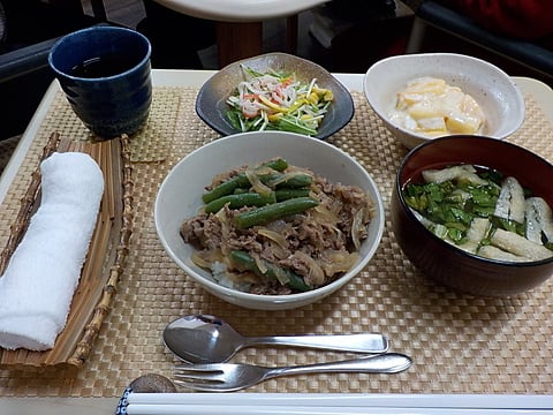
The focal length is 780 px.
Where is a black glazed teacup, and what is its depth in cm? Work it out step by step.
Pixel: (105, 77)
Opposite edges: (83, 29), (131, 134)
Size in pixels = √((131 − 83)² + (134 − 29)²) = 115 px
Real size ≈ 9.6 cm
Distance = focal length × real size / size in pixels = 780 × 9.6 / 115 = 65.1 cm
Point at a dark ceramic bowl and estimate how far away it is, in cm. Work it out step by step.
Pixel: (275, 62)
Opposite edges: (199, 91), (350, 95)
Size in pixels = √((350 − 199)² + (95 − 91)²) = 151 px
Real size ≈ 13.3 cm
Distance = focal length × real size / size in pixels = 780 × 13.3 / 151 = 68.7 cm
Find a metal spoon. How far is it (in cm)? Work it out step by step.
Pixel: (228, 340)
Opposite edges: (164, 338), (387, 345)
Size in pixels = √((387 − 164)² + (345 − 338)²) = 223 px
Real size ≈ 14.5 cm
Distance = focal length × real size / size in pixels = 780 × 14.5 / 223 = 50.7 cm
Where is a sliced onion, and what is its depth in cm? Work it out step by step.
Pixel: (357, 227)
Opposite edges: (355, 248), (360, 209)
Size in pixels = √((360 − 355)² + (248 − 209)²) = 39 px
Real size ≈ 2.8 cm
Distance = focal length × real size / size in pixels = 780 × 2.8 / 39 = 56.0 cm
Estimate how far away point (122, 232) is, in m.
0.556
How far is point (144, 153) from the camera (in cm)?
65.7
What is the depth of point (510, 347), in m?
0.516
